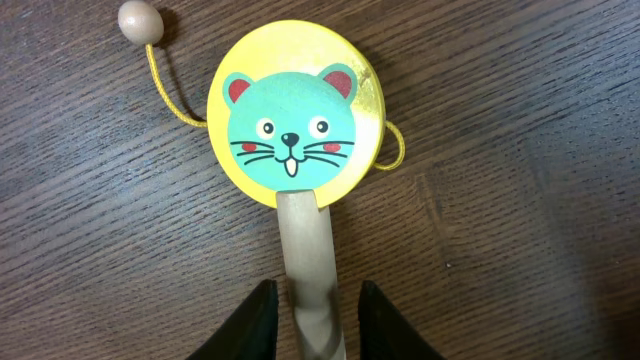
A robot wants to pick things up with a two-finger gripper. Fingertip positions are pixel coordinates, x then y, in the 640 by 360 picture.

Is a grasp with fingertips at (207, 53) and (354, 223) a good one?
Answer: Yes

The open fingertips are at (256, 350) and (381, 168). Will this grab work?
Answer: No

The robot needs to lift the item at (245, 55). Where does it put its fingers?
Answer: [[230, 219], [371, 25]]

